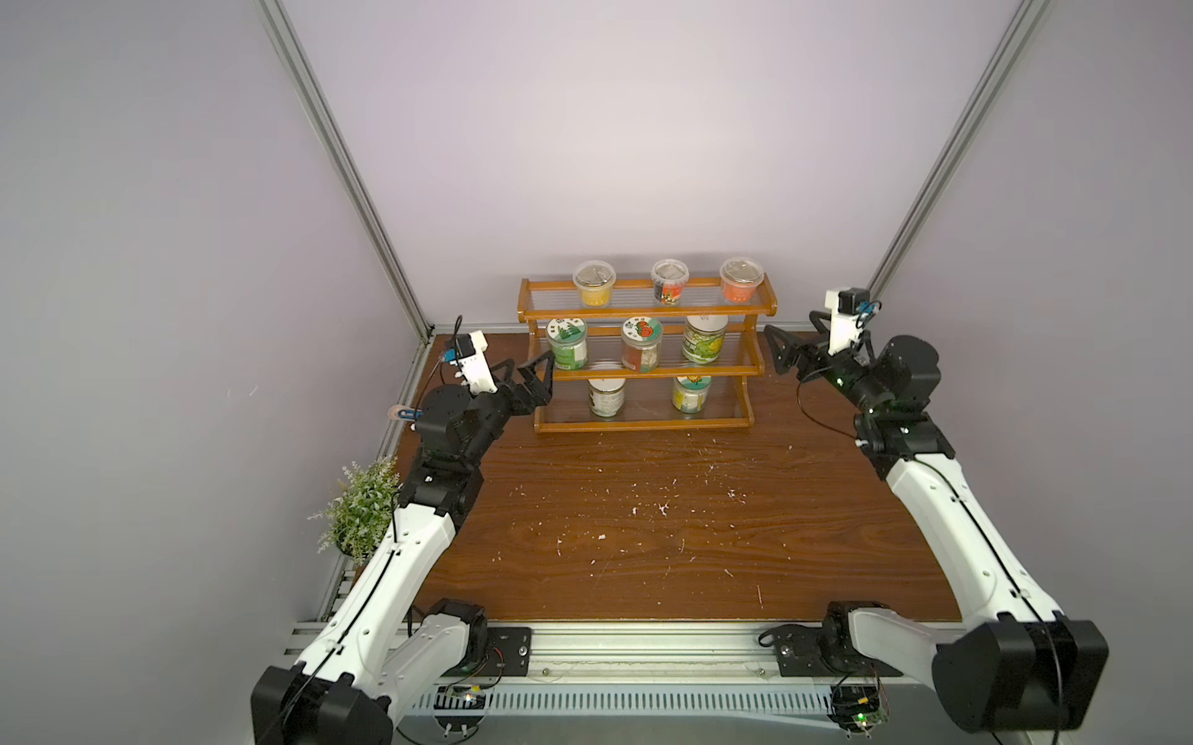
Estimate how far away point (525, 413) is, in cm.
66.3
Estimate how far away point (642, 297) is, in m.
0.891
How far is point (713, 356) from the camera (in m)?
0.943
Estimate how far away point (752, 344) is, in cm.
96.7
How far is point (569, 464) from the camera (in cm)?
97.9
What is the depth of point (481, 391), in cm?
66.8
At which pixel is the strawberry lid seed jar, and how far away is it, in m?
(642, 335), 0.887 m
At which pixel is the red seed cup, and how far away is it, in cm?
(669, 275), 84.1 cm
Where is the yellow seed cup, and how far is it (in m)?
(594, 279), 0.837 m
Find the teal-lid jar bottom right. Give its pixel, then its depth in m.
(690, 395), 1.000 m
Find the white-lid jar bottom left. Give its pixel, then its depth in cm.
(606, 394), 97.7 cm
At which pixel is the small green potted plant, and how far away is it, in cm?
(364, 488), 75.7 cm
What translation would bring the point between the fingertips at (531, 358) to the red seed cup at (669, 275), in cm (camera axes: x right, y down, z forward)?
23.8, -15.7, 10.9
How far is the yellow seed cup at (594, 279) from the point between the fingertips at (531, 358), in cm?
20.8
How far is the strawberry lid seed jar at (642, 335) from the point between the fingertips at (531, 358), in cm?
25.0
